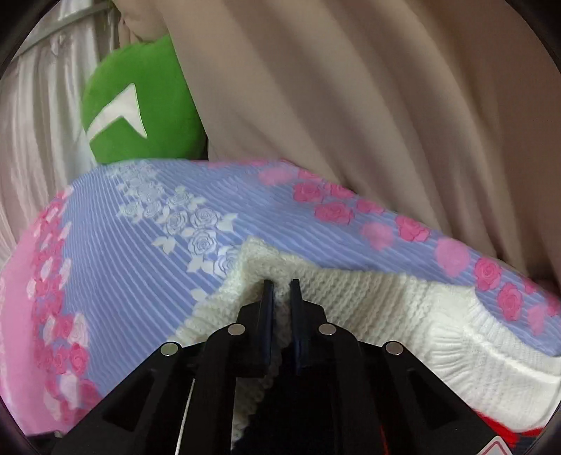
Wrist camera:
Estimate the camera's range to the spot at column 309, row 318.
8.8 cm.
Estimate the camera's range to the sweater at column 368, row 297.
11.4 cm.
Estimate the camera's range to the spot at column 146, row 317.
12.6 cm.
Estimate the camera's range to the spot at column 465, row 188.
11.3 cm.
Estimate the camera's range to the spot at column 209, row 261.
14.9 cm.
